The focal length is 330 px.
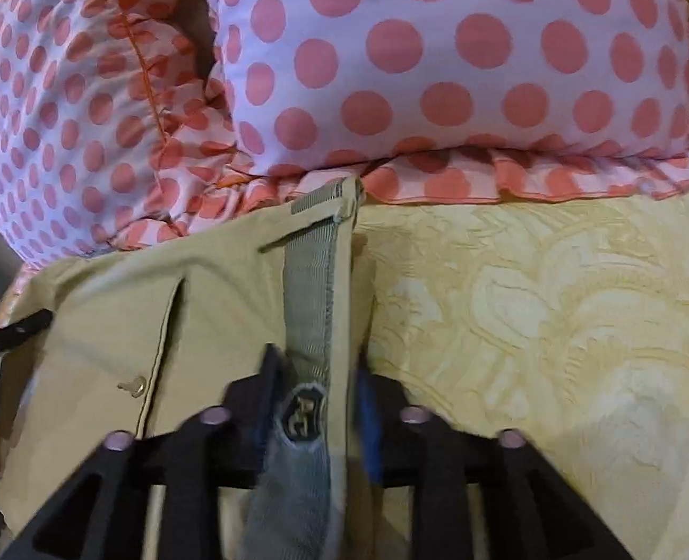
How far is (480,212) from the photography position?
0.165 meters

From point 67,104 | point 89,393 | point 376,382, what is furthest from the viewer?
point 67,104

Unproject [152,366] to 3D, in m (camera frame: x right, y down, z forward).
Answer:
(-0.096, 0.044, 0.140)

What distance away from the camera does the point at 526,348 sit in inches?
4.59

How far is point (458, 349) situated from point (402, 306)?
33mm

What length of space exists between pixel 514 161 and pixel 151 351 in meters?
0.233

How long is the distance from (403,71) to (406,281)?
0.352 feet

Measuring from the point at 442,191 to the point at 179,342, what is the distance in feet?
0.541

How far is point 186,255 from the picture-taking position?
169mm

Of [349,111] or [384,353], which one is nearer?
[384,353]

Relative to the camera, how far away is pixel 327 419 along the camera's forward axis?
9.8 centimetres

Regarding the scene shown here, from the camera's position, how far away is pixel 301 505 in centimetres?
8.4

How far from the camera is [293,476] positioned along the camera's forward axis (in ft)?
0.300

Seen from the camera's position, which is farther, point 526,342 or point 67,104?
point 67,104

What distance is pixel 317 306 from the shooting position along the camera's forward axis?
0.121m

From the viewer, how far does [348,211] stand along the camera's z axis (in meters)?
0.132

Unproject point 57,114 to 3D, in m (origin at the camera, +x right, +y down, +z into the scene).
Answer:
(-0.268, -0.158, 0.187)

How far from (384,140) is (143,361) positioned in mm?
183

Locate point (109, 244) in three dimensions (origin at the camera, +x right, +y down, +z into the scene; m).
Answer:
(-0.236, -0.035, 0.266)

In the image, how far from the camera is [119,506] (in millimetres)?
43

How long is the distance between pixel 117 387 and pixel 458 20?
0.257 metres

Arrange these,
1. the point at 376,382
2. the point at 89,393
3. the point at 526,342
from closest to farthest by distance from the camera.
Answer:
the point at 376,382, the point at 526,342, the point at 89,393
